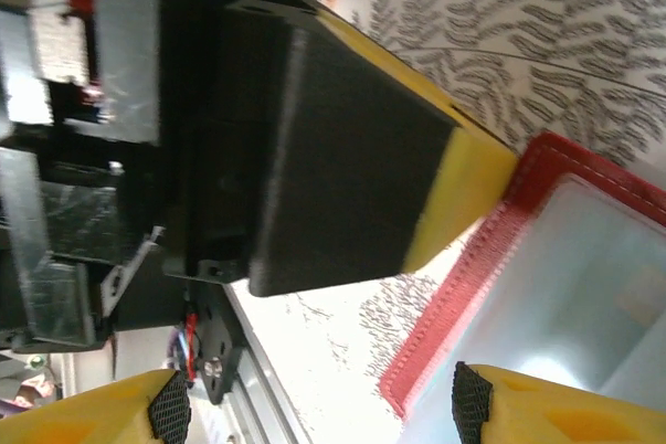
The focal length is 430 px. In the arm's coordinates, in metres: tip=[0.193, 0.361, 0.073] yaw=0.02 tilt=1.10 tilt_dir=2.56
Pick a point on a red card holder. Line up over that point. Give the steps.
Red card holder: pixel (551, 157)
Where the gripper would land: (498, 351)
Gap right in the image: about 0.022 m
Gap up in the image: about 0.053 m
Image right, in the arm's axes = (cos(yaw), sin(yaw)) = (cos(0.02), sin(0.02)) = (1.000, 0.020)
Image up, in the arm's axes = (-sin(yaw), cos(yaw)) = (-0.020, 1.000)
Move = gap right * image right + gap up * image up = 0.022 * (1.000, 0.020) + 0.053 * (-0.020, 1.000) = (0.021, 0.053) m
Target = tip + move = (0.193, 0.361) + (0.021, 0.053) = (0.214, 0.414) m
Distance to move = sqrt(0.021^2 + 0.053^2) = 0.057 m
Lined up already (within 0.02 m)? 0.057 >= 0.02, so no
